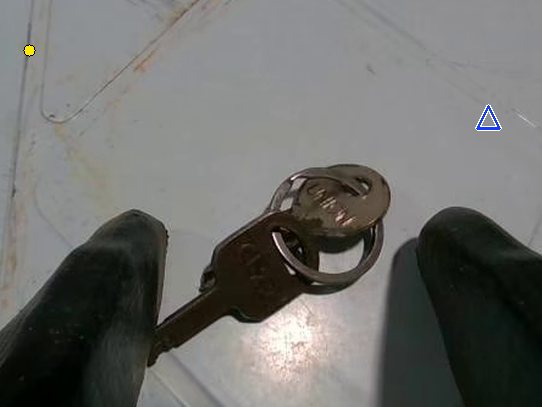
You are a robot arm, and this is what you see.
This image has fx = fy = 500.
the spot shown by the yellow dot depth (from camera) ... 5 inches
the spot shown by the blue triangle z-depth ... 5 inches
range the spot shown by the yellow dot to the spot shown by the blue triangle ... 5 inches
